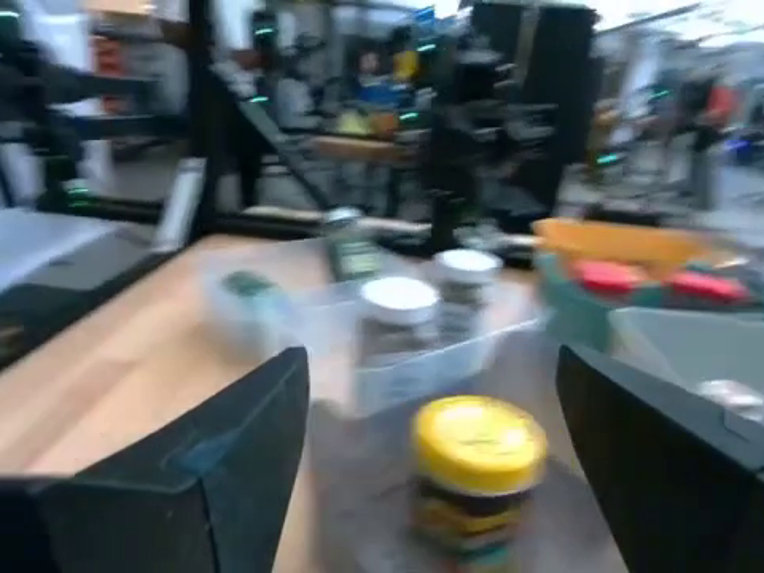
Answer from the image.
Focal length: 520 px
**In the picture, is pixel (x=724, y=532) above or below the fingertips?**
Below.

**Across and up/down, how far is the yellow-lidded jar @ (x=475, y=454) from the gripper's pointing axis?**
Right: 3cm, down: 7cm.

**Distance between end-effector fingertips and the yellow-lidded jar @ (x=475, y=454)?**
10cm.

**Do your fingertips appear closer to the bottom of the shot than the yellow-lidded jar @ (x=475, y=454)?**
No.

